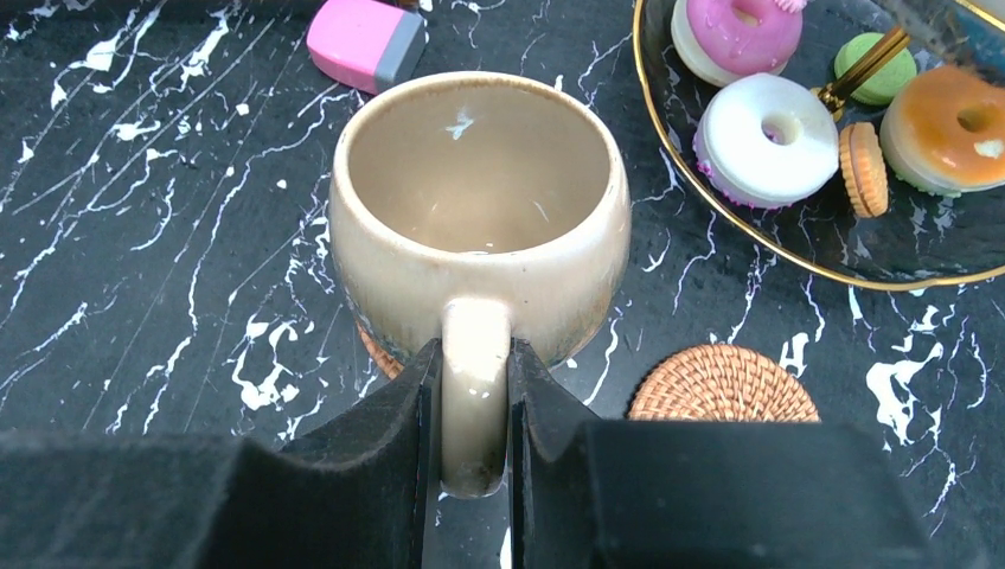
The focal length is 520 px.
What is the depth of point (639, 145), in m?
0.279
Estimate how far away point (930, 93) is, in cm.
26.5
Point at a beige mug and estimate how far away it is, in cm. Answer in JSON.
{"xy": [479, 208], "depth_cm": 20.2}
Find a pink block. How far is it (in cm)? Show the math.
Pixel: (357, 42)
Edge pixels: (312, 25), (383, 50)
Size in pixels = sqrt((383 - 312)**2 + (50 - 25)**2) = 75 px
True size ~ 4.0 cm
Depth = focal length * true size / size in pixels = 520 * 4.0 / 75 = 27.7 cm
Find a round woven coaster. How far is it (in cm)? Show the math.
Pixel: (717, 382)
Edge pixels: (645, 381), (799, 384)
Size in pixels = sqrt((799 - 645)**2 + (384 - 381)**2) = 154 px
True size ~ 7.7 cm
Depth = focal length * true size / size in pixels = 520 * 7.7 / 154 = 26.0 cm
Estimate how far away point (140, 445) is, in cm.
3.3
